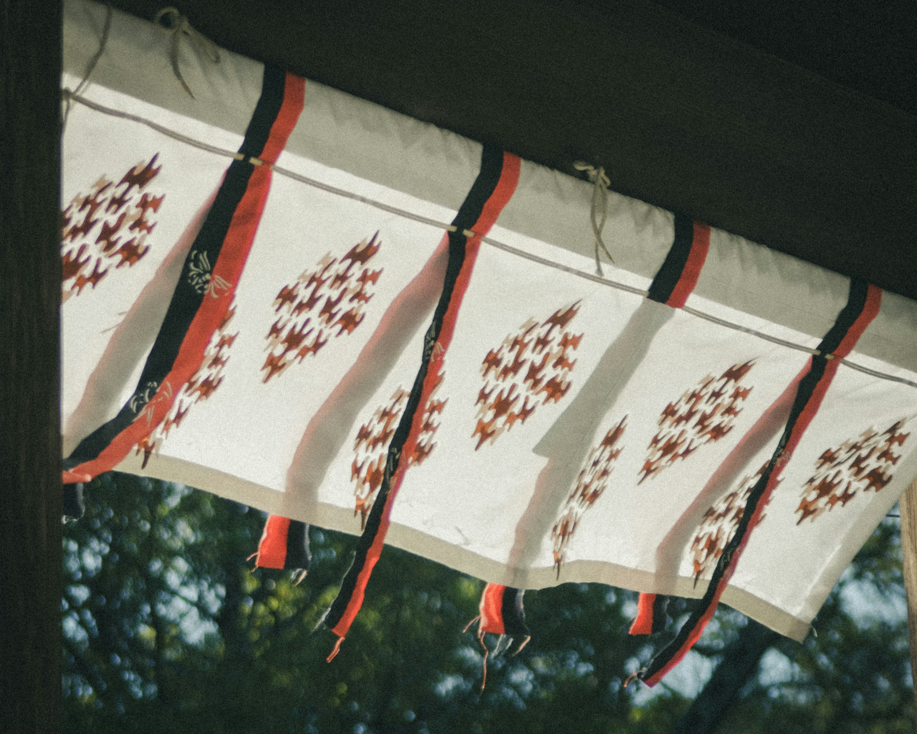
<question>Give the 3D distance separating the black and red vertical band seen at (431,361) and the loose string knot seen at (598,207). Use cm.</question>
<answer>43.9 centimeters or so.</answer>
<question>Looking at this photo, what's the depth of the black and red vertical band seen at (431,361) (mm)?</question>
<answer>That's 1947 millimeters.</answer>
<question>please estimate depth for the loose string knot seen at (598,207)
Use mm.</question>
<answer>Estimated at 1941 millimeters.</answer>
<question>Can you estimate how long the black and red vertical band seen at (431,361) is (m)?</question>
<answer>Roughly 1.017 meters at its longest.</answer>
